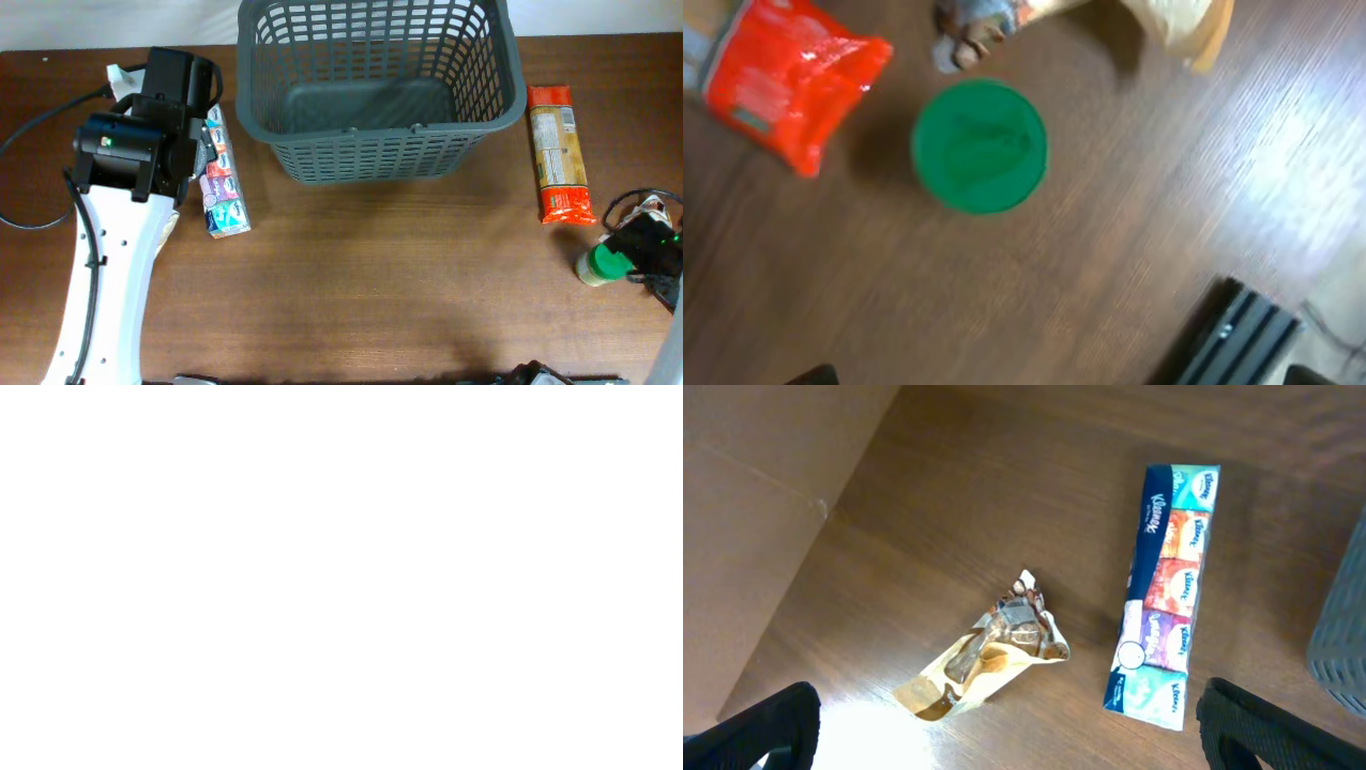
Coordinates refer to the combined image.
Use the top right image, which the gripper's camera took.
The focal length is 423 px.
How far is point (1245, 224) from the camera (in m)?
0.310
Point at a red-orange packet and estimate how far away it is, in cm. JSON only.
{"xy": [789, 72], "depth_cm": 24.3}
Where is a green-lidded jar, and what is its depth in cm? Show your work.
Position in the image: (978, 147)
Edge pixels: (931, 98), (1028, 195)
Span in the image = √((1028 − 931)² + (195 − 98)²) = 137 px
Physical span ≈ 6.4 cm
Distance = focal length × physical span ÷ span in the image = 423 × 6.4 ÷ 137 = 19.8 cm
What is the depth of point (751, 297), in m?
0.290
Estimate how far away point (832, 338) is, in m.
0.299
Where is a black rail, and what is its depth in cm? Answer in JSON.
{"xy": [1223, 358], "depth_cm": 30.5}
